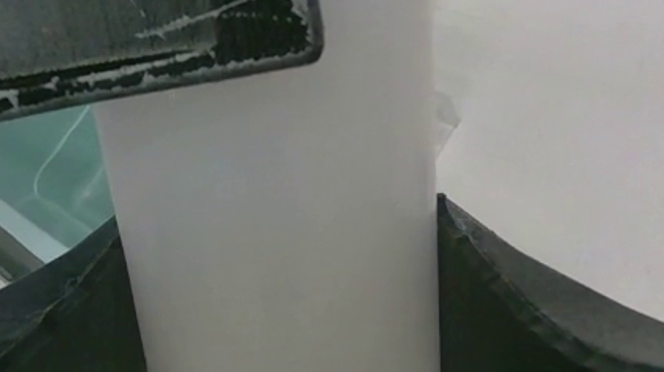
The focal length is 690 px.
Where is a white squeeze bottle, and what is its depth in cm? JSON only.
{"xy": [273, 167], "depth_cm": 9.5}
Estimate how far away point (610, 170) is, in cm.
41.0
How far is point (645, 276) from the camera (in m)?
0.38
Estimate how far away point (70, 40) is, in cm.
7.9
